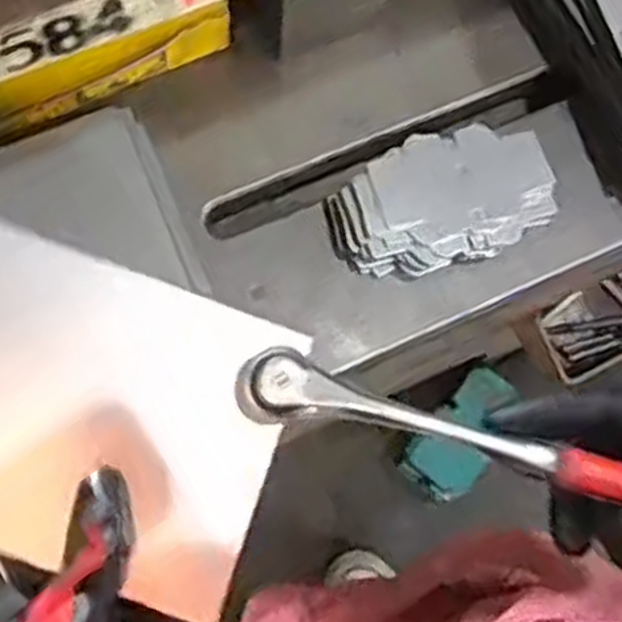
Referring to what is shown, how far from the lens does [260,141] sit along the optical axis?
0.602 metres

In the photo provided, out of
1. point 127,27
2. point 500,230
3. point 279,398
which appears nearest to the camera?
point 279,398

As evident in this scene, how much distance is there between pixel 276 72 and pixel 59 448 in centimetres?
31.1

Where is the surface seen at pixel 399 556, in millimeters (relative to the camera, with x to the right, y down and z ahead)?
(126, 342, 1388)

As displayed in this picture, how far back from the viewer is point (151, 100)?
1.865ft

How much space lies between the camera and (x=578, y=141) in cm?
60.7

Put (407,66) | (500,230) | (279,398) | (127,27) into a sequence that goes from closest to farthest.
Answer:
(279,398), (127,27), (500,230), (407,66)

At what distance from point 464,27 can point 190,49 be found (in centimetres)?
19.6

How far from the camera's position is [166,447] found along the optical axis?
39.4 centimetres

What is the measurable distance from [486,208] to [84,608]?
1.042 ft

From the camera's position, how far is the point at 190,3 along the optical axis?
1.671ft

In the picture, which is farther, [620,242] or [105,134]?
[620,242]

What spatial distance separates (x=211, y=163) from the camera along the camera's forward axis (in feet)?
1.937

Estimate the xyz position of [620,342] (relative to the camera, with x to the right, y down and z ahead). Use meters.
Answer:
(0.278, 0.026, 0.851)

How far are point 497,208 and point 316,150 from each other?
132 mm

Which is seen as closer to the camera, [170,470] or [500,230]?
[170,470]

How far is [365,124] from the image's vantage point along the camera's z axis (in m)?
0.614

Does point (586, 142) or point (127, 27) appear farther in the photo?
point (586, 142)

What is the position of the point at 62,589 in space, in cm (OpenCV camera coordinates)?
(-9.2, 10.1, 36.0)

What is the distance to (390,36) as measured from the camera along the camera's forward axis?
23.99 inches

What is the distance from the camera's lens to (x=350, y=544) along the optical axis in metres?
1.398

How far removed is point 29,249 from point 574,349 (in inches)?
22.81

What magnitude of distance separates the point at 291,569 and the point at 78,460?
104.8cm
